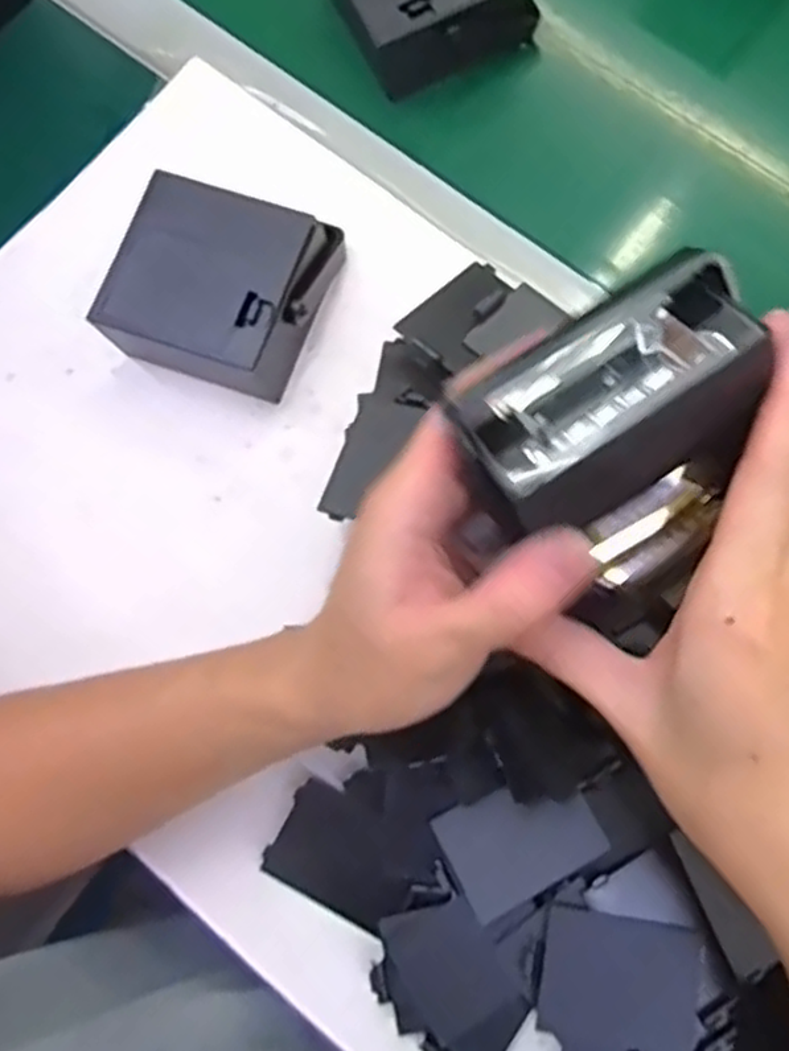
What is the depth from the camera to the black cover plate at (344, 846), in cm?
37.1
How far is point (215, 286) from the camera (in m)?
0.39
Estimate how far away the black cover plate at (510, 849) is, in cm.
35.8
